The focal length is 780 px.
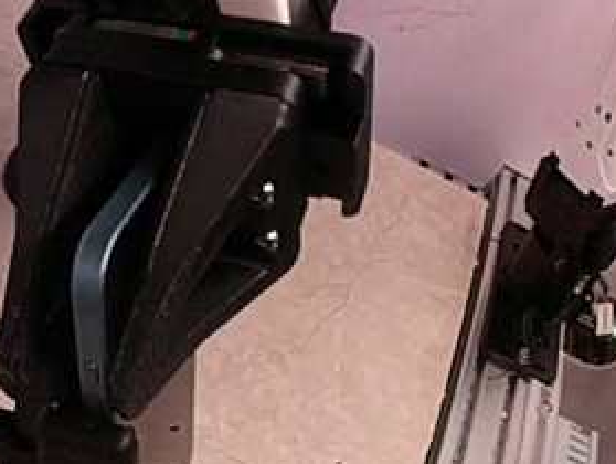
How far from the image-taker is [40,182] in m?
0.182

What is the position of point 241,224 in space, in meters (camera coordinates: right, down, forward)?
(-0.017, -0.002, 0.202)

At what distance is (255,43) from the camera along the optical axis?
196mm

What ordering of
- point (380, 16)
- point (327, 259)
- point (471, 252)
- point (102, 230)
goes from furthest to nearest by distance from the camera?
1. point (380, 16)
2. point (471, 252)
3. point (327, 259)
4. point (102, 230)

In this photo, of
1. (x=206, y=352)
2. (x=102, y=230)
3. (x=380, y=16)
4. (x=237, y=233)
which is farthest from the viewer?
(x=380, y=16)

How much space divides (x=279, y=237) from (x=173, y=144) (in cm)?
4.1

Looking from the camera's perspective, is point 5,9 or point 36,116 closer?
point 36,116

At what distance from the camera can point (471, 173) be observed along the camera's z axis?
884 millimetres

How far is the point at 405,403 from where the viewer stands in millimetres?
546

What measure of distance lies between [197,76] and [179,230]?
3.9 centimetres

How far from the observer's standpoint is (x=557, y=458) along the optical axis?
55.4 cm

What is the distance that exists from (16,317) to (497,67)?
71.7cm

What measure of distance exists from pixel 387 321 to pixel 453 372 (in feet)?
0.214

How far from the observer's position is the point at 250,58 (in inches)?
7.63

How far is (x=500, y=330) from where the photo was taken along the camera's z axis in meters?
0.629

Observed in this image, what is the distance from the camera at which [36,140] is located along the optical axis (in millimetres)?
187

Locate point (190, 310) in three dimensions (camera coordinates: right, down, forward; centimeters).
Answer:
(-2.9, 1.9, 19.0)

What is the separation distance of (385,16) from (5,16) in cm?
40.3

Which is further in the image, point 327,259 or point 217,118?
point 327,259

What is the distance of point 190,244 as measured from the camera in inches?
6.82

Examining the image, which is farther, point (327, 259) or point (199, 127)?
point (327, 259)

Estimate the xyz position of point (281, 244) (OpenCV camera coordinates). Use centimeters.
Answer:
(-0.7, 0.3, 21.5)

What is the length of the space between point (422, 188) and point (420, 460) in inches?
12.82
